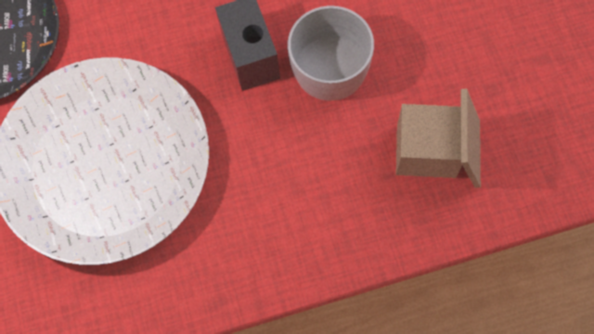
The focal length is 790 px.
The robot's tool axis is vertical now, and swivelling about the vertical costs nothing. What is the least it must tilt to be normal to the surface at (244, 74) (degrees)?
90 degrees
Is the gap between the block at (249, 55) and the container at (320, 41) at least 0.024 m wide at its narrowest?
nope
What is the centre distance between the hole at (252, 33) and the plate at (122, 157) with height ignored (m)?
0.232 m
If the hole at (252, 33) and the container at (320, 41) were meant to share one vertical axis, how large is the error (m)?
0.094 m
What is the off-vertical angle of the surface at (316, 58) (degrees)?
90 degrees
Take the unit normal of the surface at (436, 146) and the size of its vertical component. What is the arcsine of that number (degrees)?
90 degrees
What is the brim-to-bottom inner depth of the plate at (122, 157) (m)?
0.028 m
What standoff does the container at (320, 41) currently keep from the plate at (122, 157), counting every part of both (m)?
0.125 m
